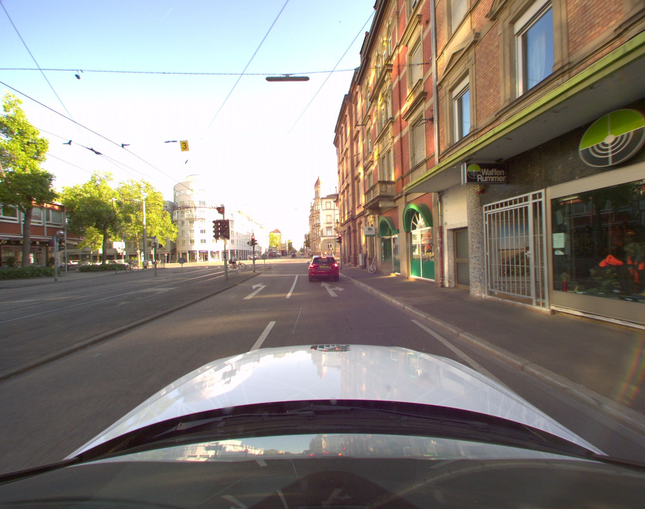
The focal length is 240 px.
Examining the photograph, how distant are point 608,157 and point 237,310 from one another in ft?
26.8

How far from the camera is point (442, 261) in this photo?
9.44 metres

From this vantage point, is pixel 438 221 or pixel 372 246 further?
pixel 372 246

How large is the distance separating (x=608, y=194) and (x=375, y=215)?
35.8 ft

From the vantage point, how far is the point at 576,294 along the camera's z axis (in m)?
4.64

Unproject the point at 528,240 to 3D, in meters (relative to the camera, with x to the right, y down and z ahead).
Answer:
(5.57, -0.34, 6.66)

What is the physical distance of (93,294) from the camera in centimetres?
975

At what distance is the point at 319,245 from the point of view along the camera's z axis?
72.5 m

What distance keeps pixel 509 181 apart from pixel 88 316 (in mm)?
10991

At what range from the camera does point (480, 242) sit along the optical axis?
7104 millimetres

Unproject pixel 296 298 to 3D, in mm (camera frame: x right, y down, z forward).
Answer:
(-1048, 1543, 8289)

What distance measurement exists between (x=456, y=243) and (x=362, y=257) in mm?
11479

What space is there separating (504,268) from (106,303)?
40.1 feet

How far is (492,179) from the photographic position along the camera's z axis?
20.1 ft

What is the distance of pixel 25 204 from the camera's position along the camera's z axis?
20.5 m

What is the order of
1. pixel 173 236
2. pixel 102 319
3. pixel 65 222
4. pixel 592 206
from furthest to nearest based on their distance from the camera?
1. pixel 173 236
2. pixel 65 222
3. pixel 592 206
4. pixel 102 319

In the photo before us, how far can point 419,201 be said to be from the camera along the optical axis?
1103 centimetres

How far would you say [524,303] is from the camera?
5.69 m

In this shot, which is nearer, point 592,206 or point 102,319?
point 102,319

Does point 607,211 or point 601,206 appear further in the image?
point 601,206

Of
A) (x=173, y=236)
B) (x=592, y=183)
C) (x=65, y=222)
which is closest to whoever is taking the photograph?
(x=592, y=183)

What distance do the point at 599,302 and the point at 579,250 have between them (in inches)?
142

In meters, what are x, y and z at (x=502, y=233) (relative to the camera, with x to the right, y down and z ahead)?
(4.85, -0.52, 6.67)
